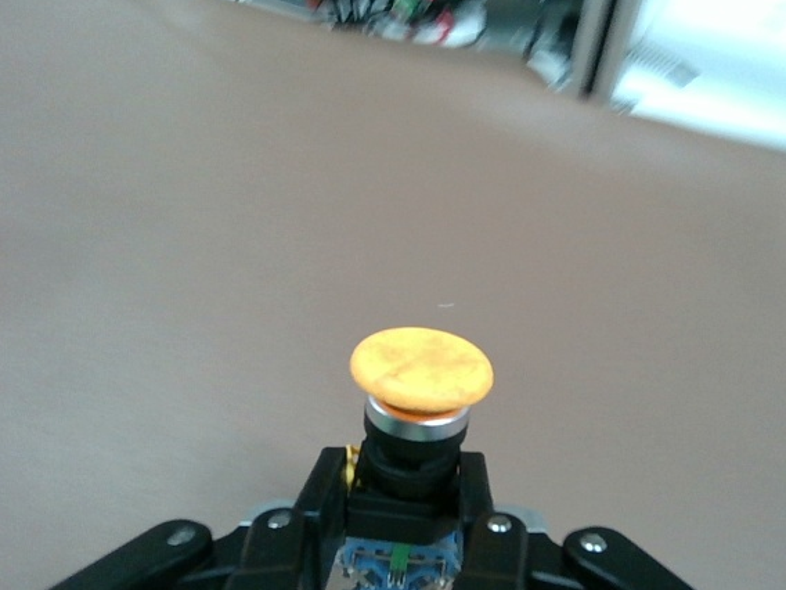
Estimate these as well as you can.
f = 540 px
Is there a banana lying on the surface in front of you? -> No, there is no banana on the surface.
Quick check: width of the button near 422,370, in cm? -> A grasp on the button near 422,370 requires a jaw opening of about 3.7 centimeters.
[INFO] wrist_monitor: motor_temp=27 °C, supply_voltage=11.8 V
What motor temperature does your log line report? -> The log reports a motor temperature of 27 °C.
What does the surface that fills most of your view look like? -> A plain, smooth greyish-beige surface
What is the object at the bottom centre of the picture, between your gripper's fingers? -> A yellow mushroom-shaped push button
